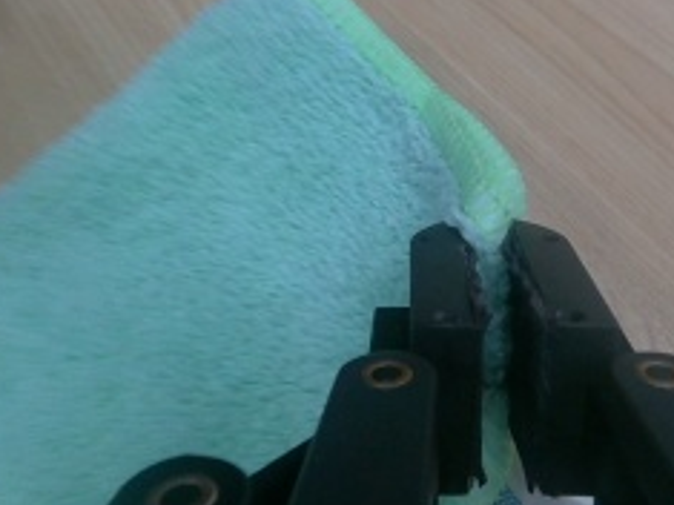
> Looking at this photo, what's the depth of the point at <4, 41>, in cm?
19.9 centimeters
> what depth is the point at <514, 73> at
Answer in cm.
16.3 centimeters
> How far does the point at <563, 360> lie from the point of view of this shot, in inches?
2.9 inches
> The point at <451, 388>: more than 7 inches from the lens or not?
nope
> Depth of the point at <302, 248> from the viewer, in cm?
14.1 centimeters
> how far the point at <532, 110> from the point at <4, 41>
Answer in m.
0.157 meters
